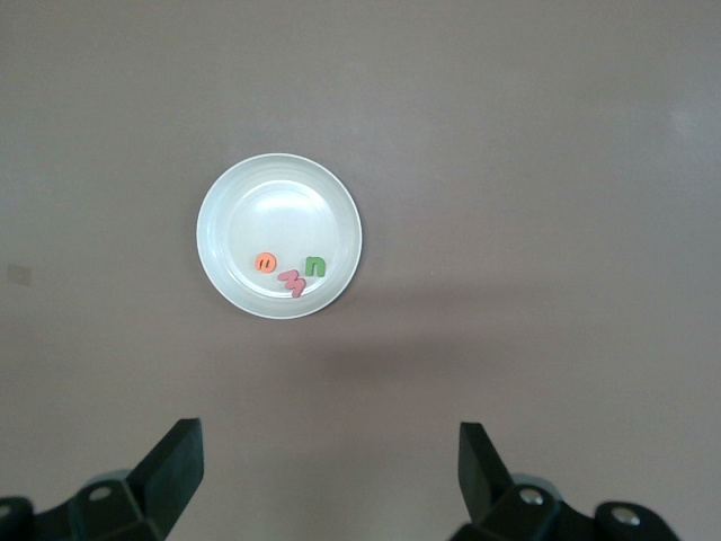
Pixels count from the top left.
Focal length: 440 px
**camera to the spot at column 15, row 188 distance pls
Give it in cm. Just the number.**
53.7

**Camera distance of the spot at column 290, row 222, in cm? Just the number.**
53.8

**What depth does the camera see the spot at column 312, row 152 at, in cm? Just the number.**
52.9

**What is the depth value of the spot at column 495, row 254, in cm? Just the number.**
54.5

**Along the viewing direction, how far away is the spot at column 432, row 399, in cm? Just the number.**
56.8

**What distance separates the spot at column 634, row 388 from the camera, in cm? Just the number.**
56.4

